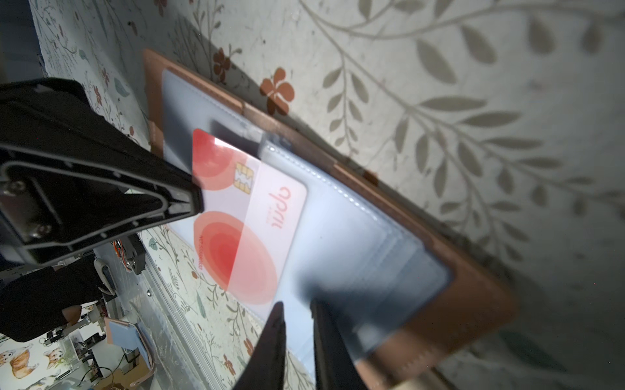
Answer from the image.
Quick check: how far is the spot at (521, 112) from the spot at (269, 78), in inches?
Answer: About 2.9 in
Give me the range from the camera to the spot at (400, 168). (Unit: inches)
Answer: About 2.5 in
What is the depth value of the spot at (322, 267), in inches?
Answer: About 3.2 in
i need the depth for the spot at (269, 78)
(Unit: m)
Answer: About 0.084 m
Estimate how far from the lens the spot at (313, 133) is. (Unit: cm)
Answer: About 7.9 cm
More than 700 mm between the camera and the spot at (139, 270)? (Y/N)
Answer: N
